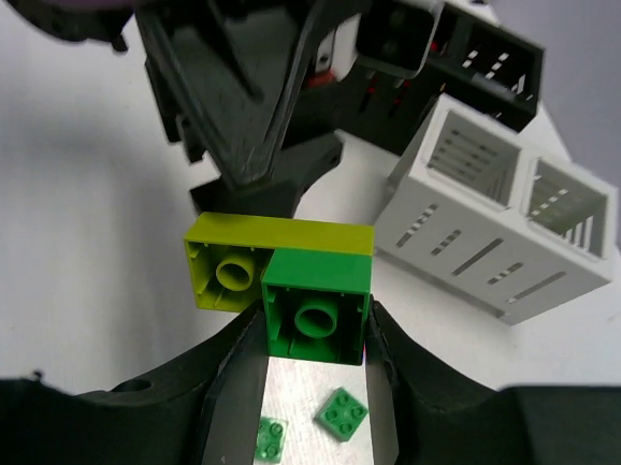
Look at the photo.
Suppose the small green brick at pixel (341, 416) stays put and the yellow-green lego at pixel (229, 247) is blown away from it. Would the yellow-green lego at pixel (229, 247) drift to the right in the photo? -> no
If a wiper moved rightward across the whole photo, which would it pass later, the small green brick at pixel (341, 416) or the yellow-green lego at pixel (229, 247)? -> the small green brick
Does the left side of the frame lie nearer to the white rack at pixel (499, 219) than the right side does? -> no
Sorting items by how far they are from the camera, farthest first, does the yellow-green lego at pixel (229, 247) come after the small green brick at pixel (341, 416)? -> yes
If the camera fired its flash, would the small green brick at pixel (341, 416) catch more of that light than the yellow-green lego at pixel (229, 247)? -> no
